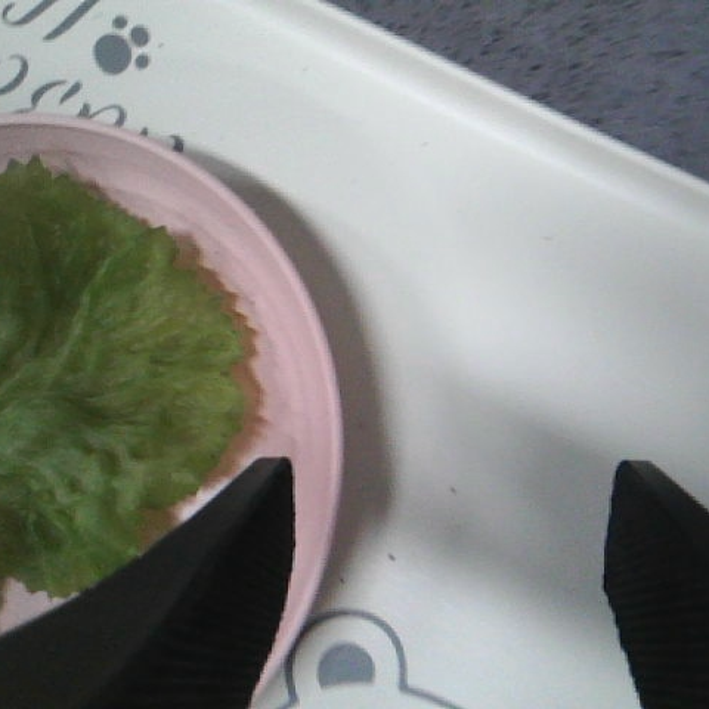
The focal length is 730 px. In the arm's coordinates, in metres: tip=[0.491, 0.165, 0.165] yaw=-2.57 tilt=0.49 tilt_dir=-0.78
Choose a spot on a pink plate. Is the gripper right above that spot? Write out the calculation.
Pink plate: pixel (155, 183)
Going straight down, the gripper lands at: (487, 470)
Gap right in the image ≈ -0.104 m
Gap up in the image ≈ 0.086 m
Image right, in the arm's axes = (cos(yaw), sin(yaw)) = (cos(-2.57), sin(-2.57)) = (-0.841, -0.541)
Image up, in the arm's axes = (-sin(yaw), cos(yaw)) = (0.541, -0.841)
Move = gap right × image right + gap up × image up = -0.104 × (-0.841, -0.541) + 0.086 × (0.541, -0.841) = (0.134, -0.016) m
Goal = tip + move = (0.491, 0.165) + (0.134, -0.016) = (0.625, 0.149) m
Distance to move = √(0.134² + (-0.016)²) = 0.135 m
Lined up (within 0.02 m)? 0.135 ≥ 0.02, so no
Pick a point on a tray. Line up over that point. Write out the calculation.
Tray: pixel (550, 309)
Going straight down, the gripper lands at: (487, 470)
Gap right in the image ≈ 0.018 m
Gap up in the image ≈ 0.049 m
Image right, in the arm's axes = (cos(yaw), sin(yaw)) = (cos(-2.57), sin(-2.57)) = (-0.841, -0.541)
Image up, in the arm's axes = (-sin(yaw), cos(yaw)) = (0.541, -0.841)
Move = gap right × image right + gap up × image up = 0.018 × (-0.841, -0.541) + 0.049 × (0.541, -0.841) = (0.011, -0.051) m
Goal = tip + move = (0.491, 0.165) + (0.011, -0.051) = (0.502, 0.114) m
Distance to move = √(0.011² + (-0.051)²) = 0.052 m
Already lined up (within 0.02 m)? 0.052 ≥ 0.02, so no
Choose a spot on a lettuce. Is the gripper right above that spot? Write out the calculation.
Lettuce: pixel (112, 395)
Going straight down, the gripper lands at: (487, 470)
Gap right in the image ≈ -0.111 m
Gap up in the image ≈ 0.020 m
Image right, in the arm's axes = (cos(yaw), sin(yaw)) = (cos(-2.57), sin(-2.57)) = (-0.841, -0.541)
Image up, in the arm's axes = (-sin(yaw), cos(yaw)) = (0.541, -0.841)
Move = gap right × image right + gap up × image up = -0.111 × (-0.841, -0.541) + 0.020 × (0.541, -0.841) = (0.104, 0.043) m
Goal = tip + move = (0.491, 0.165) + (0.104, 0.043) = (0.595, 0.208) m
Distance to move = √(0.104² + 0.043²) = 0.113 m
Lined up (within 0.02 m)? 0.113 ≥ 0.02, so no
